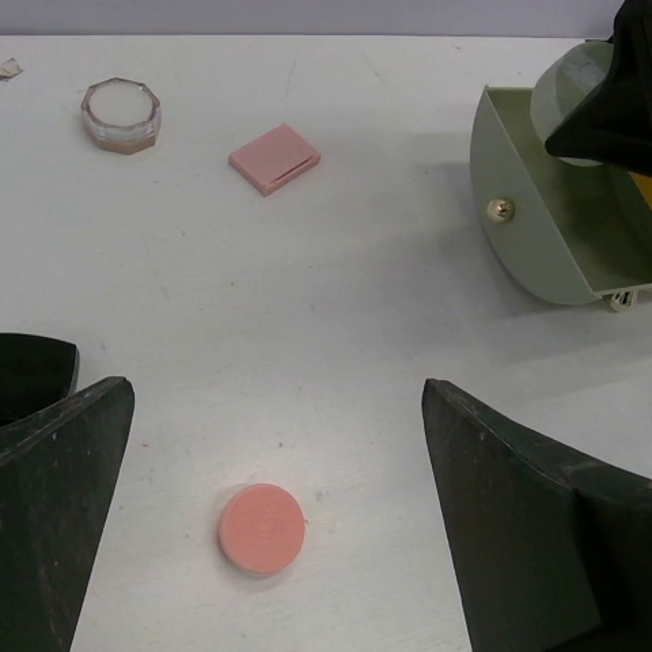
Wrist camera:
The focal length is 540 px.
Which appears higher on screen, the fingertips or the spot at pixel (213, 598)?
the fingertips
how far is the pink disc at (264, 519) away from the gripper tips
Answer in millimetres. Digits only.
220
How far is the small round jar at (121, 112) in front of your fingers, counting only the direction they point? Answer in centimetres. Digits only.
36.1
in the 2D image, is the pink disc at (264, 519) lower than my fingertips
yes
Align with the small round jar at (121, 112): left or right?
left
